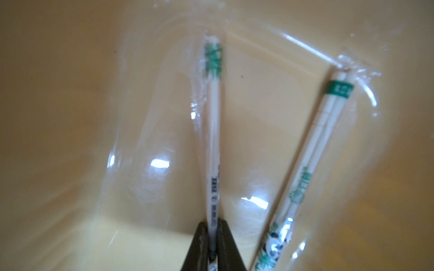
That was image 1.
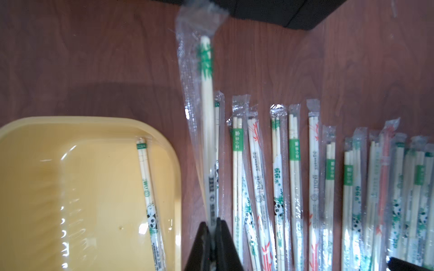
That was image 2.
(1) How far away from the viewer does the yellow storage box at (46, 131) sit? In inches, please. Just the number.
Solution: 5.8
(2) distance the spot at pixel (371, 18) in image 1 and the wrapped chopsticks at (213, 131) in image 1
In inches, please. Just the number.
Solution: 3.4
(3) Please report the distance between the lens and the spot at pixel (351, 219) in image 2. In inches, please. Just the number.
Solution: 8.1
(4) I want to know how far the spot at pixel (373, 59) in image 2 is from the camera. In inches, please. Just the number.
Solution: 8.1
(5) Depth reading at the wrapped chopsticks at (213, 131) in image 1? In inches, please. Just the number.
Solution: 3.1
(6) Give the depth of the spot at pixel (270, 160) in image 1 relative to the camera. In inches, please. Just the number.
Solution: 3.3
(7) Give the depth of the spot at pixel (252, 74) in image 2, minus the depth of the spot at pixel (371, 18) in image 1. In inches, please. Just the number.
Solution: 5.0
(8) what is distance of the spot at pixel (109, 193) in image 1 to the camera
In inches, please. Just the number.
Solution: 3.4
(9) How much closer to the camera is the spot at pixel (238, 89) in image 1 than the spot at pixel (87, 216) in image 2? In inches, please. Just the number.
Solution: 4.5
